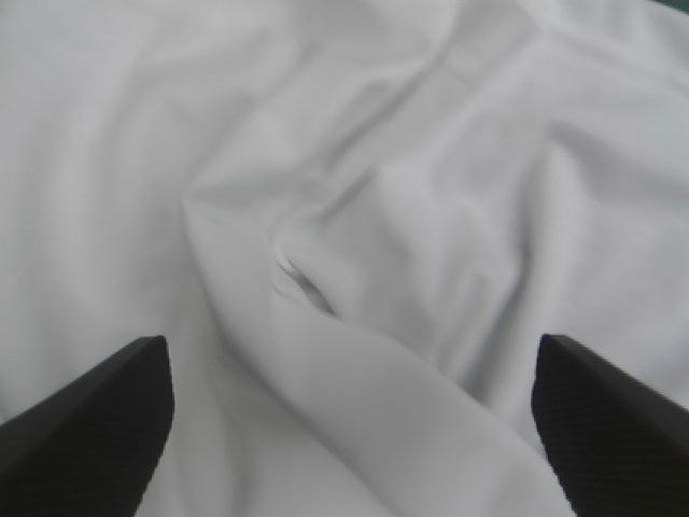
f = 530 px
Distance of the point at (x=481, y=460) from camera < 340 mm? Yep.
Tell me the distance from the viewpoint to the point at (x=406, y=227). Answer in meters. 0.178 m.
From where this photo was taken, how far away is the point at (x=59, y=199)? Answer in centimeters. 20.2 cm.
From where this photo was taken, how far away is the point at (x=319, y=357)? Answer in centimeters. 18.6 cm.
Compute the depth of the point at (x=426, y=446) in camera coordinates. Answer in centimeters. 18.2 cm.
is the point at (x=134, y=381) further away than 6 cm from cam Yep.
